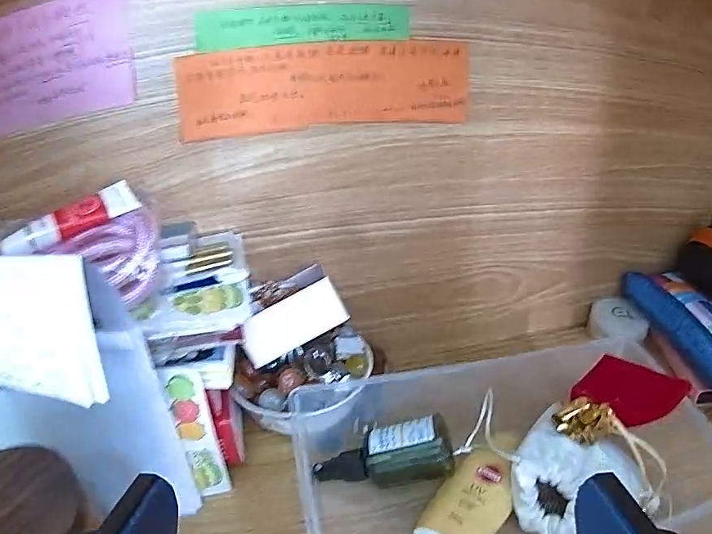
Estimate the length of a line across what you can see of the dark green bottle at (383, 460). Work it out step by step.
Real span ≈ 4.0 cm
Endpoints: (376, 427), (389, 486)
Span in pixels = sqrt((389 - 376)^2 + (486 - 427)^2) = 60 px
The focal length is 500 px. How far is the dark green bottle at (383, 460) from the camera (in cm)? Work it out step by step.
Distance = focal length * real span / span in pixels = 500 * 4.0 / 60 = 33.3 cm
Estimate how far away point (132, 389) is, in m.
0.259
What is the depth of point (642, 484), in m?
0.273
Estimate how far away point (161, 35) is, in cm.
26.2
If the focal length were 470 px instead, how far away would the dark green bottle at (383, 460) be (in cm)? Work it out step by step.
Distance = focal length * real span / span in pixels = 470 * 4.0 / 60 = 31.3 cm
